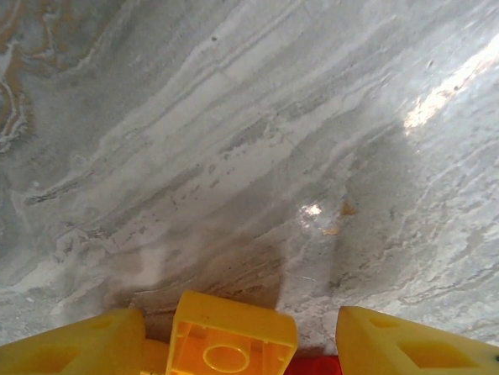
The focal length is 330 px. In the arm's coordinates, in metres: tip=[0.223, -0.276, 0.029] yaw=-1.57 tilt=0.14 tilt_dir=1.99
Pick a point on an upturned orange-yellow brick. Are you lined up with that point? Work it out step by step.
Upturned orange-yellow brick: at (230, 349)
Going straight down, the gripper lands at: (238, 326)
Gap right in the picture ~ -0.002 m
Gap up in the picture ~ -0.004 m
Picture right, in the arm's axes = (cos(yaw), sin(yaw)) = (cos(-1.57), sin(-1.57)) = (0.001, -1.000)
Picture up, in the arm's axes = (-sin(yaw), cos(yaw)) = (1.000, 0.001)
Move = gap right * picture right + gap up * picture up = -0.002 * (0.001, -1.000) + (-0.004) * (1.000, 0.001) = (-0.004, 0.002) m
Goal = tip + move = (0.223, -0.276) + (-0.004, 0.002) = (0.219, -0.274) m
Length of the move = sqrt((-0.004)**2 + 0.002**2) = 0.004 m
Lined up (within 0.02 m)? 0.004 < 0.02, so yes
